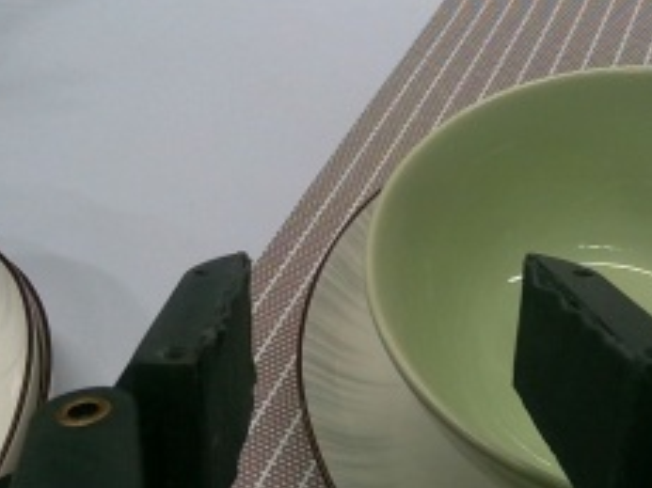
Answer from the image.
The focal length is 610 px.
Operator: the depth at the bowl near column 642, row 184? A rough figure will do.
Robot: 18 centimeters.
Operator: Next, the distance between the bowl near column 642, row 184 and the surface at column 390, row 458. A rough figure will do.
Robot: 11 centimeters.
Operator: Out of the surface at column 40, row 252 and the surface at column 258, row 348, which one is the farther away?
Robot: The surface at column 40, row 252.
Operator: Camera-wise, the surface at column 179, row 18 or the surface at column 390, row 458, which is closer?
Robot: The surface at column 390, row 458.
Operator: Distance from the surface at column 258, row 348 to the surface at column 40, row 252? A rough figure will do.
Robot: 13 centimeters.
